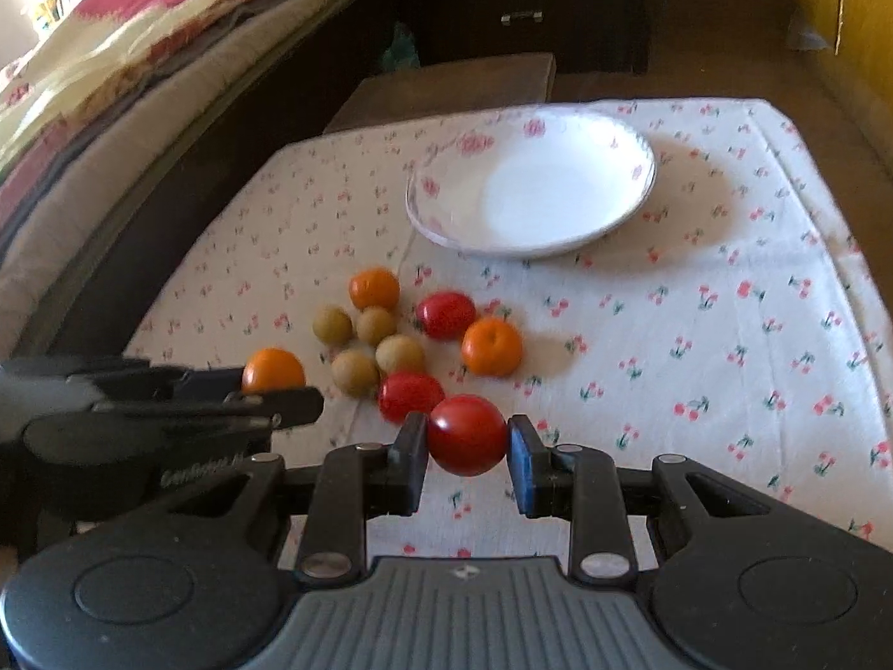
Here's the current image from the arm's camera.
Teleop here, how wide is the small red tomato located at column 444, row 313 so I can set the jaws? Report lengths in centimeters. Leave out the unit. 4
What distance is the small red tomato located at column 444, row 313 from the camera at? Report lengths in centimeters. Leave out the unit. 28
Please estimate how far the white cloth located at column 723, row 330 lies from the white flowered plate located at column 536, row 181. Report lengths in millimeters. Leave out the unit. 193
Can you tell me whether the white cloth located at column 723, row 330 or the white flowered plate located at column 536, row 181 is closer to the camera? white cloth
